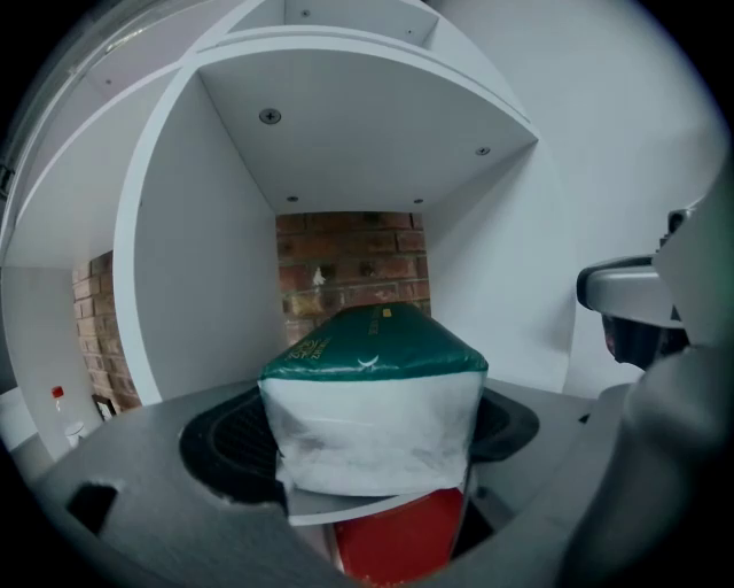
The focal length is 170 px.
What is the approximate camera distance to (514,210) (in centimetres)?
13.6

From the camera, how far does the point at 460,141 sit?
11.4 centimetres

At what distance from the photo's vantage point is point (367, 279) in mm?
369

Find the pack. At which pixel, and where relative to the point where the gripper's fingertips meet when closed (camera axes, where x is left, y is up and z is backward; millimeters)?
(373,391), offset (6, 18, 52)

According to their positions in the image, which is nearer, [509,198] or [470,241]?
[509,198]

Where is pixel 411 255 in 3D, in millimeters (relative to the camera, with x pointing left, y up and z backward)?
(-102, 89, -393)

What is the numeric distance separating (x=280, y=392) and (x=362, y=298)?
30.8 centimetres

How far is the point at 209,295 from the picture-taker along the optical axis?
0.241 feet

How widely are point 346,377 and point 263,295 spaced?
5.83 inches

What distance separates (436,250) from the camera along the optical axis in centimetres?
27.6

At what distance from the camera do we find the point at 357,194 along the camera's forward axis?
0.214 m

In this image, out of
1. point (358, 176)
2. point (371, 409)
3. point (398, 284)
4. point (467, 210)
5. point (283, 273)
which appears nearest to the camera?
point (371, 409)

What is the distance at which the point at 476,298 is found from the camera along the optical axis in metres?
0.205

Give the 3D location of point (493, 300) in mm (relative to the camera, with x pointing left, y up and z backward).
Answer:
(-150, -8, -179)

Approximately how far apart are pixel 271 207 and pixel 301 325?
0.226 m

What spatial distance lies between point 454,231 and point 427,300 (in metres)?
0.215

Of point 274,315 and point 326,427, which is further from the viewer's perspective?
point 274,315

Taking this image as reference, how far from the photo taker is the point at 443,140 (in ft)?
0.381
